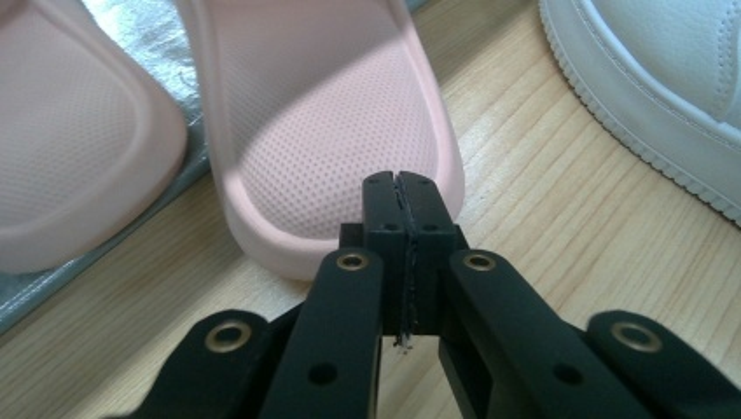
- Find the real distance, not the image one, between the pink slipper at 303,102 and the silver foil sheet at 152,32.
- ~12.9 cm
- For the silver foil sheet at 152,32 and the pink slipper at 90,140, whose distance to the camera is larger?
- the silver foil sheet
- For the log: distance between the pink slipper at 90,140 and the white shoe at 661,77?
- ~21.2 cm
